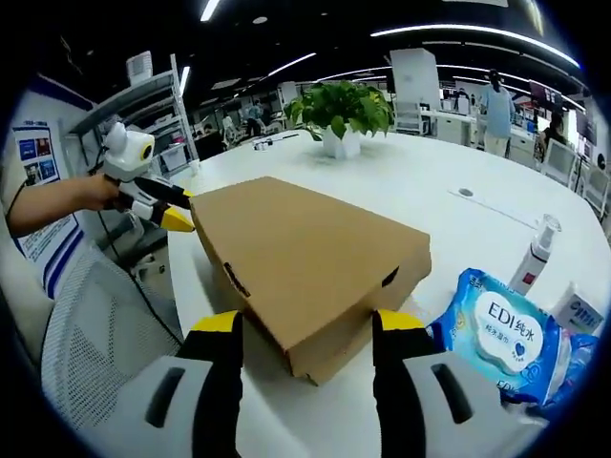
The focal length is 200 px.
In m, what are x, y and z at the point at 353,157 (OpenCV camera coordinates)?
(0.166, -0.239, 0.670)

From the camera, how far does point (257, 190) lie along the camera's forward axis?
272 mm

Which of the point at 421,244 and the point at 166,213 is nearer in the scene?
the point at 421,244

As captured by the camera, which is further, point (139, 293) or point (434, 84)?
point (434, 84)

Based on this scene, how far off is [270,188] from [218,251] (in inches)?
6.03

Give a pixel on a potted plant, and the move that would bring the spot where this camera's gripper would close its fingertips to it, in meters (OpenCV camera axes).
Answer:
[339, 114], offset (0.094, -0.411, 0.444)

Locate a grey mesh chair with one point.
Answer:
(95, 324)

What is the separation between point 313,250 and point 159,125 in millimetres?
2205

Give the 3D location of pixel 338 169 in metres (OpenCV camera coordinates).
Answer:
(0.098, -0.174, 0.599)

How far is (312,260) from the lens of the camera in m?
0.128

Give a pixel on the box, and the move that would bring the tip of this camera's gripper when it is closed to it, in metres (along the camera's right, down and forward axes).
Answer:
(305, 248), offset (-0.012, -0.039, 0.013)

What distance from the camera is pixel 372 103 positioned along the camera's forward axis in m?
0.528

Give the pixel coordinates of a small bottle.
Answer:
[535,253]

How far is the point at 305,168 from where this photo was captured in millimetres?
658

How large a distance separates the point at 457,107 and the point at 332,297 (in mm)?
5633

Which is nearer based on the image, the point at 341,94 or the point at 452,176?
the point at 452,176

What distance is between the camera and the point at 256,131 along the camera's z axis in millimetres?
5392

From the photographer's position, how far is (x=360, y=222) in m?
0.170

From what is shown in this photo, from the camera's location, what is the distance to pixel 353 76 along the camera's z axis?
16.422 feet

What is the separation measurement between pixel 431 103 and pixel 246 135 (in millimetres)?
5291

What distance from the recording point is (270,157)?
90.1 centimetres
